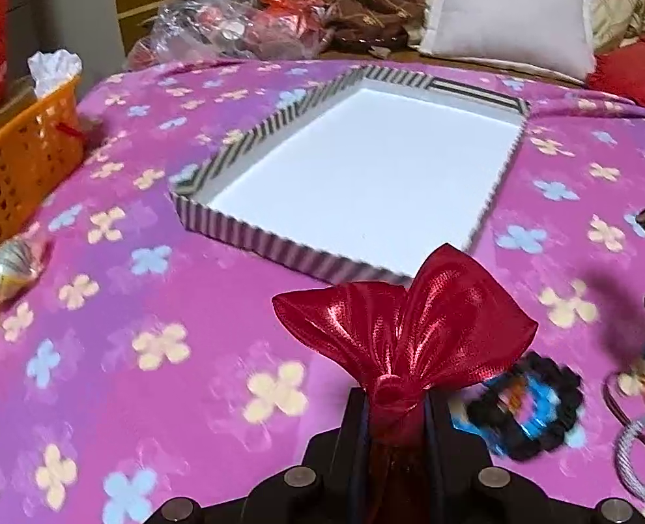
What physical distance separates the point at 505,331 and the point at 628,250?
251 millimetres

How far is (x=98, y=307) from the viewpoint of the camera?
0.911 feet

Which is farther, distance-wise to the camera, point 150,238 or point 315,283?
point 150,238

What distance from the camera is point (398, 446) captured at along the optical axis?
0.325 ft

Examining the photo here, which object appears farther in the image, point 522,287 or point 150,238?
point 150,238

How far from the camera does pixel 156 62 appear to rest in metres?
0.76

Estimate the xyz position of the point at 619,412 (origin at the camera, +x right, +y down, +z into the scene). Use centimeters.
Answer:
(16.8, 8.5, 17.2)

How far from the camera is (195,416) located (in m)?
0.21

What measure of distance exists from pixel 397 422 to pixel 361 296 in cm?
4.0

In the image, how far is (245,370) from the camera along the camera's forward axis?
0.746ft

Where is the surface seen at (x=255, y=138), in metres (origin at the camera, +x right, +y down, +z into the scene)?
(-0.067, -0.118, 0.369)

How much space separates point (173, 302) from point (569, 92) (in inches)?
24.26

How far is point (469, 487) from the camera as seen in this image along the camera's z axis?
68mm

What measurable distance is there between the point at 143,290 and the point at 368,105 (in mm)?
336

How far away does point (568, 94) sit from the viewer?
0.49 metres

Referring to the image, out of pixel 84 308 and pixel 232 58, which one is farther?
pixel 232 58

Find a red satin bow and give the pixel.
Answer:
(408, 323)

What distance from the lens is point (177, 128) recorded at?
1.609ft

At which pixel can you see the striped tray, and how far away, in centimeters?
(242, 141), 35.6 centimeters
